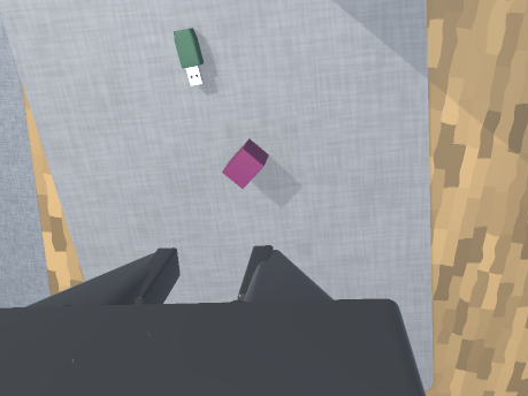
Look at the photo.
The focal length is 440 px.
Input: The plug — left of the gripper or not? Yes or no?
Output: yes
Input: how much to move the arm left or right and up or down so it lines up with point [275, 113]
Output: 3 mm to the right / 20 mm up
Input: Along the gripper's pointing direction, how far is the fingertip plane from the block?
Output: approx. 149 mm
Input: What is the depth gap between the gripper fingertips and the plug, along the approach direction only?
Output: approx. 160 mm
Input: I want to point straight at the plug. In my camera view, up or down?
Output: up
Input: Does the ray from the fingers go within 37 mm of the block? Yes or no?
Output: yes
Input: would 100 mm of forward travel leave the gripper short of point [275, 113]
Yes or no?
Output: yes
